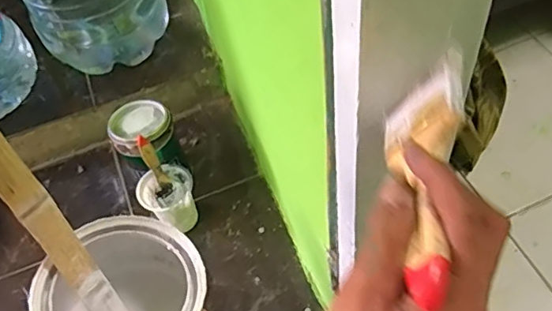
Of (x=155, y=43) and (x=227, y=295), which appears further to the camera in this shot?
(x=155, y=43)

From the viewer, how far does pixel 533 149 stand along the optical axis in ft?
3.057

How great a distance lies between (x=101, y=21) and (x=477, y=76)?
643 millimetres

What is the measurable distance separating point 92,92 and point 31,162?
0.178 metres

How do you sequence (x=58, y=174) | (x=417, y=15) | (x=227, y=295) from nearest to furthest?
(x=417, y=15) < (x=227, y=295) < (x=58, y=174)

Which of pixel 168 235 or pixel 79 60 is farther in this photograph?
pixel 79 60

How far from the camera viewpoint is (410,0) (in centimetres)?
30.7

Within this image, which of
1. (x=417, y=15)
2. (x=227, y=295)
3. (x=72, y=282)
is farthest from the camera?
(x=227, y=295)

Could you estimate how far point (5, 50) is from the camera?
97.7 cm

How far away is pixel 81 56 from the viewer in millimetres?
1081

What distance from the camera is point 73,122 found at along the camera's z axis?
1015mm

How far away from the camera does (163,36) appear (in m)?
1.109

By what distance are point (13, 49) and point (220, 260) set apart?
22.05 inches

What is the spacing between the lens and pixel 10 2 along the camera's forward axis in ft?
4.115

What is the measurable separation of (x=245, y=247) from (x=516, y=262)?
42.6 centimetres

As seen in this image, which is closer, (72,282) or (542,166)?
(72,282)

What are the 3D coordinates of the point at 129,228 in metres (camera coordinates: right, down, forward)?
(-0.104, 0.052, 0.379)

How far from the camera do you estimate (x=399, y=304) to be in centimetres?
25.0

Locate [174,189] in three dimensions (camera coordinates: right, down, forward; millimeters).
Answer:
(-170, 56, 897)

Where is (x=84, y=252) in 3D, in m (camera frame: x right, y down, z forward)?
(-0.126, 0.064, 0.353)

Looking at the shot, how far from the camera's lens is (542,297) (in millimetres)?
763

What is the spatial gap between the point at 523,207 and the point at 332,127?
0.551 meters

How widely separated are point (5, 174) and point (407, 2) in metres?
0.257
